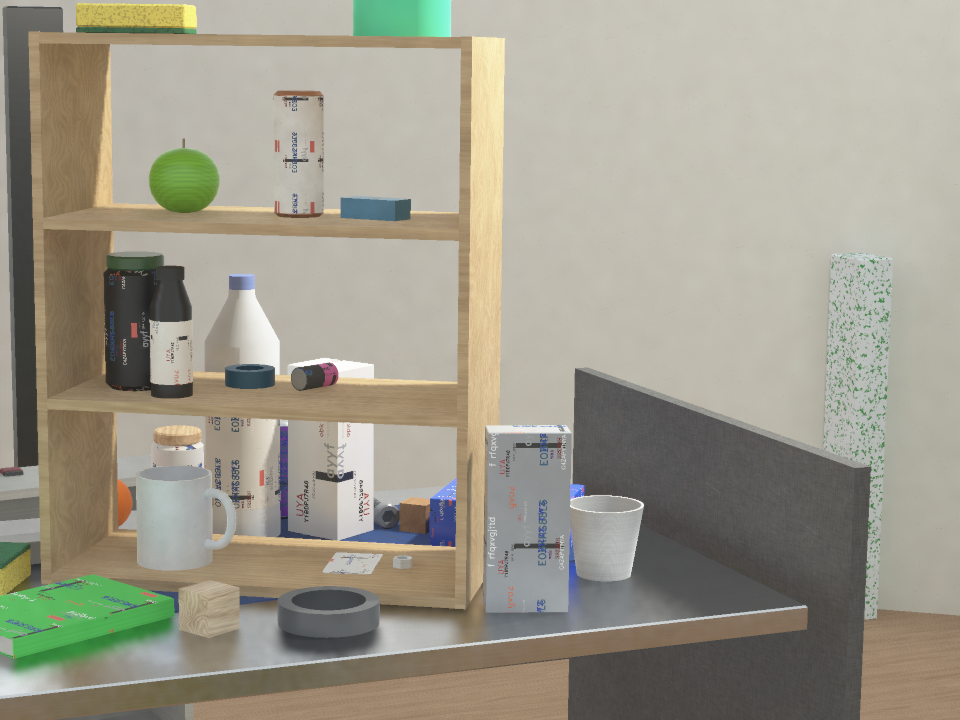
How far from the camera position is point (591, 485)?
2.666 m

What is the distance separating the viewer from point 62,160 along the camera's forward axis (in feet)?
6.918

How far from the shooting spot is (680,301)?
17.409ft

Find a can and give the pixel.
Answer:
[298, 153]

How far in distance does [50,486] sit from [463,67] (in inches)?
24.94

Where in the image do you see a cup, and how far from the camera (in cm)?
(604,535), 215.4 cm

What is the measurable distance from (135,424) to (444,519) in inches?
141.82

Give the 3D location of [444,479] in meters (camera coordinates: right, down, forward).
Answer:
(-0.100, 0.337, 5.548)

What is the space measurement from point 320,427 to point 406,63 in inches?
126.13

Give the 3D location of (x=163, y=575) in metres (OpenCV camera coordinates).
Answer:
(-0.341, 0.232, 2.123)

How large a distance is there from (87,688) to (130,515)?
0.666 meters

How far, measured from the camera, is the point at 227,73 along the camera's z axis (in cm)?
552.7

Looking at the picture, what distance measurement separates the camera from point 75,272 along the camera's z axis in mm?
2158

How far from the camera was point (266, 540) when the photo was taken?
2279 mm

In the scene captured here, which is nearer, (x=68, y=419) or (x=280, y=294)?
(x=68, y=419)

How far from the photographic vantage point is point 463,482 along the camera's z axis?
2.029 meters

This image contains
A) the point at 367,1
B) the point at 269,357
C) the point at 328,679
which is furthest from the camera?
the point at 269,357

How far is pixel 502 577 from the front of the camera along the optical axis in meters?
2.037

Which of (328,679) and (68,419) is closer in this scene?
(328,679)
